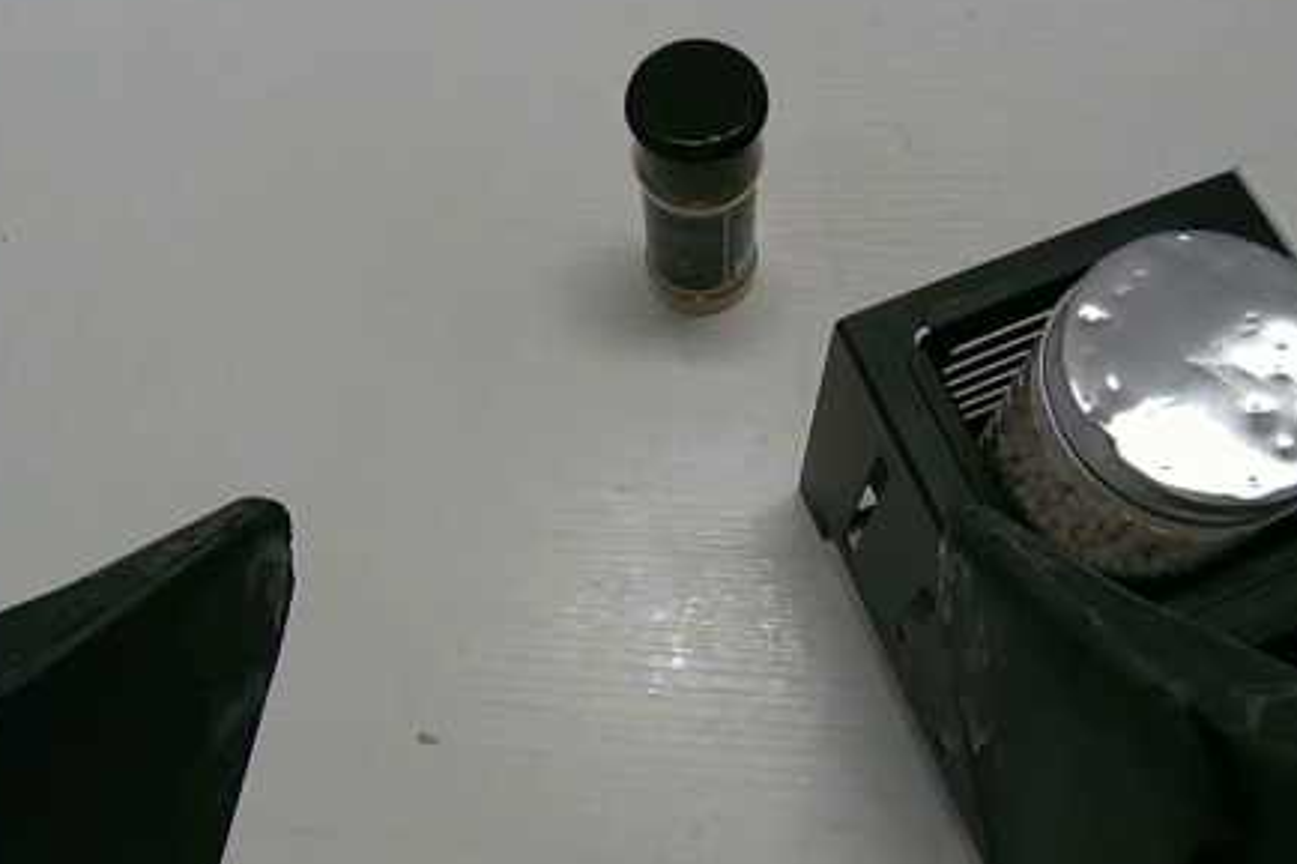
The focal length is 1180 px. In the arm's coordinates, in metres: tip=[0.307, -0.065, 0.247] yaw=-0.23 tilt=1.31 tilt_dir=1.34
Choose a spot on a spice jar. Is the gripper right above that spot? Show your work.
Spice jar: pixel (697, 177)
Where the gripper would land: (646, 765)
Gap right in the image: about 0.016 m
Gap up in the image: about 0.152 m
Image right, in the arm's axes = (cos(yaw), sin(yaw)) = (cos(-0.23), sin(-0.23)) = (0.974, -0.228)
Image up, in the arm's axes = (-sin(yaw), cos(yaw)) = (0.228, 0.974)
Move = gap right * image right + gap up * image up = 0.016 * (0.974, -0.228) + 0.152 * (0.228, 0.974) = (0.050, 0.144) m
Target = tip + move = (0.307, -0.065) + (0.050, 0.144) = (0.357, 0.079) m
Distance to move = sqrt(0.050^2 + 0.144^2) = 0.152 m
Lined up (within 0.02 m)? 0.152 >= 0.02, so no
